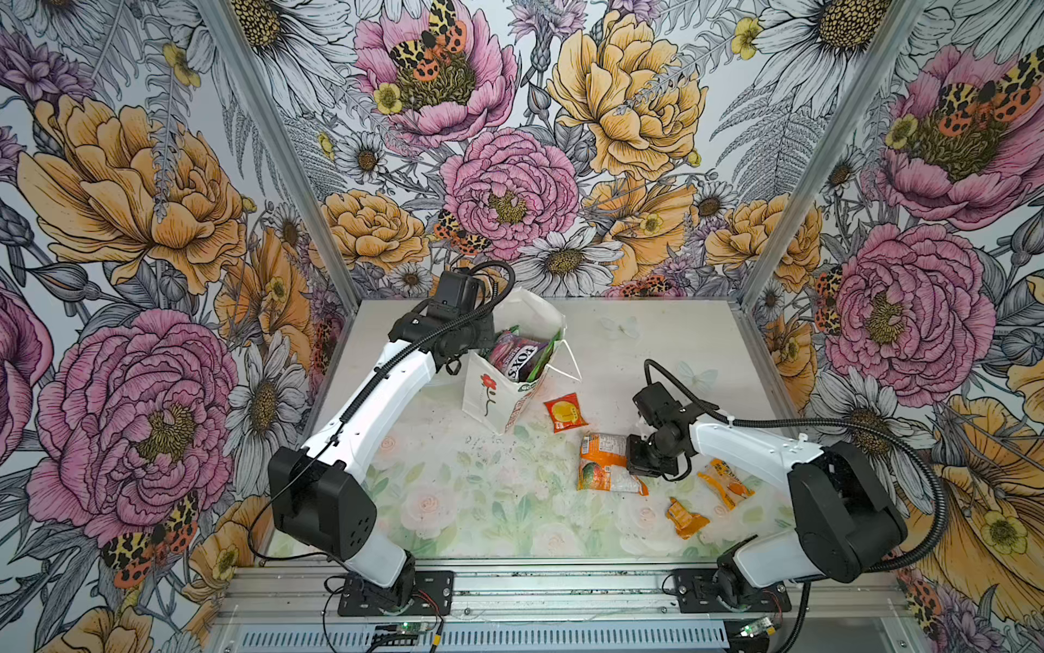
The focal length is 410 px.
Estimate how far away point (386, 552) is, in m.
0.602
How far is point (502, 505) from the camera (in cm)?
85.4
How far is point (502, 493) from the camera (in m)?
0.873
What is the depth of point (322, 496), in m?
0.419
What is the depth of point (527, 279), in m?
1.210
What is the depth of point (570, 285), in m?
1.241
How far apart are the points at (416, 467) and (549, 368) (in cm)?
39.0
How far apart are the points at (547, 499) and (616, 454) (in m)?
0.175
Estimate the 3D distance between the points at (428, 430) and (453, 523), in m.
0.223
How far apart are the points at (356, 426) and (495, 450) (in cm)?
50.3
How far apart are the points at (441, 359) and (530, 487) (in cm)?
44.1
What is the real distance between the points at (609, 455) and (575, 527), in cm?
16.1
